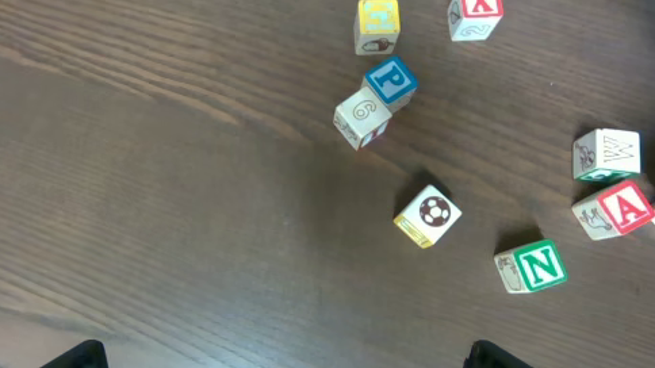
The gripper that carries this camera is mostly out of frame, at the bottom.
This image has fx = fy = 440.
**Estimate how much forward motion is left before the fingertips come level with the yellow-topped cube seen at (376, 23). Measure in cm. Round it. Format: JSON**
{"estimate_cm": 29}

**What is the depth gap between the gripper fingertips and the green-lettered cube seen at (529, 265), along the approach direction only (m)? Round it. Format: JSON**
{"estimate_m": 0.18}

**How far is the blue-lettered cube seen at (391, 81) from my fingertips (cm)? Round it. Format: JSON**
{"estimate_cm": 27}

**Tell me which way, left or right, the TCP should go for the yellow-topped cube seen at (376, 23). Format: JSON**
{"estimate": "right"}

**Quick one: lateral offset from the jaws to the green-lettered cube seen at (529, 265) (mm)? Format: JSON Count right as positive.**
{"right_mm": 167}

